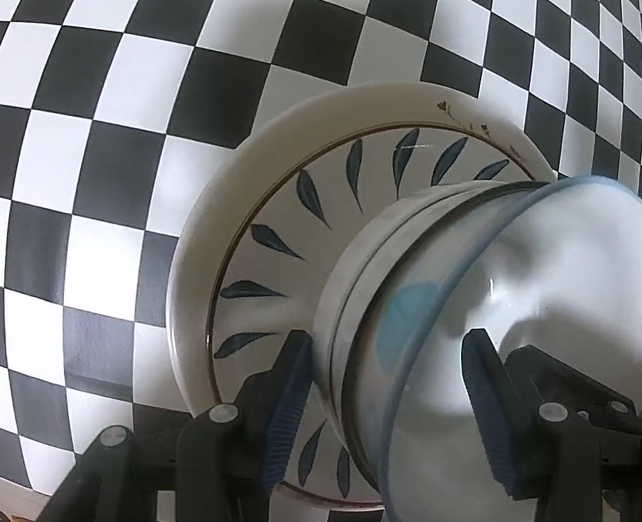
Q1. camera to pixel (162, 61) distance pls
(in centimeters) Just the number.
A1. 15.1

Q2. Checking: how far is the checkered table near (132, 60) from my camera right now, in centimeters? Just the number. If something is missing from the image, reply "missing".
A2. 14.7

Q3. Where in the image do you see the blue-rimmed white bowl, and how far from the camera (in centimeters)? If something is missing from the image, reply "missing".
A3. (543, 288), 13.1 cm

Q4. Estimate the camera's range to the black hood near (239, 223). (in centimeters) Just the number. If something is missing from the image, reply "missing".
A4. missing

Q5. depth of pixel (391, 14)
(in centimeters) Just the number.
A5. 17.4

